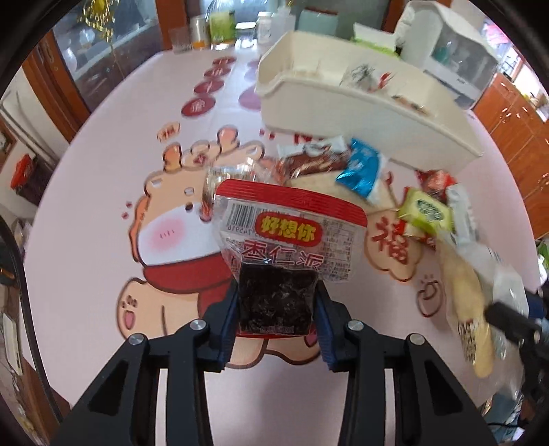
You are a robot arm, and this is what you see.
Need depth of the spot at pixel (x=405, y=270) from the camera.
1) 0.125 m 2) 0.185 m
2) 0.185 m
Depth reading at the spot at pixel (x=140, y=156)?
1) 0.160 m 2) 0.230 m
2) 0.230 m
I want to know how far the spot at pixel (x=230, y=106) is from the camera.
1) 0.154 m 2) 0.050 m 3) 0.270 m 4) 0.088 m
3) 0.270 m
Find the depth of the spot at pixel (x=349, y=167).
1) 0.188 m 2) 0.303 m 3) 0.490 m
1) 0.188 m
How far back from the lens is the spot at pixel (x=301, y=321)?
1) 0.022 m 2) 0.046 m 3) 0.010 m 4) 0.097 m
4) 0.097 m
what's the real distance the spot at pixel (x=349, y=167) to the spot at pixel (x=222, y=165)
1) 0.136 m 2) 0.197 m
1) 0.136 m
